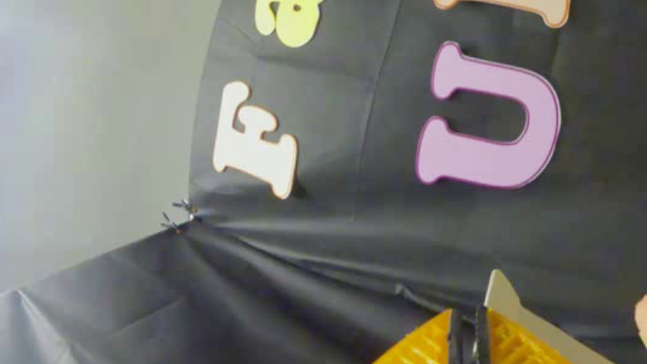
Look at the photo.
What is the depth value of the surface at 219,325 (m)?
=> 0.817 metres from the camera.
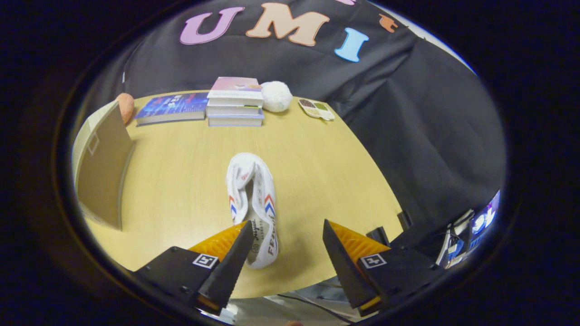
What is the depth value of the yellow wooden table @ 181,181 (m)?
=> 0.245 metres from the camera.
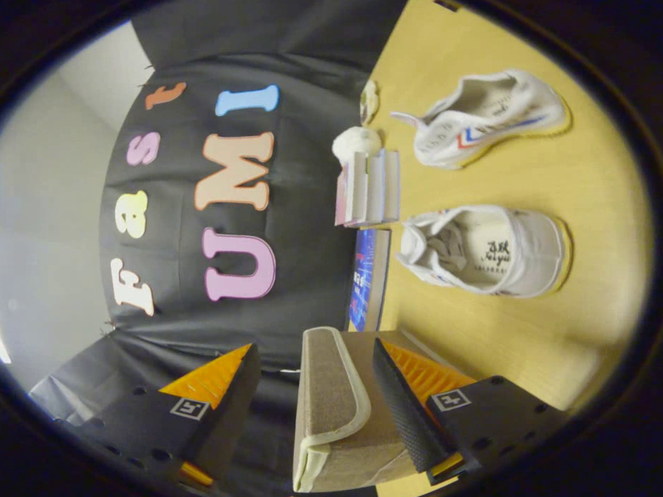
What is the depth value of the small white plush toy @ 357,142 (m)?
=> 0.523 metres from the camera.
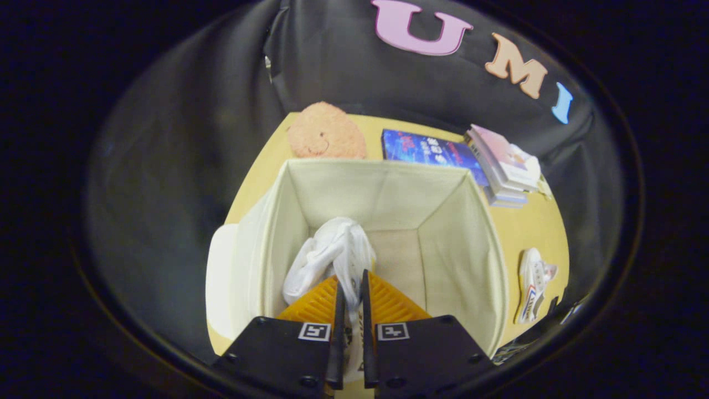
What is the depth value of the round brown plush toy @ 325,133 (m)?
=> 0.307 metres from the camera.
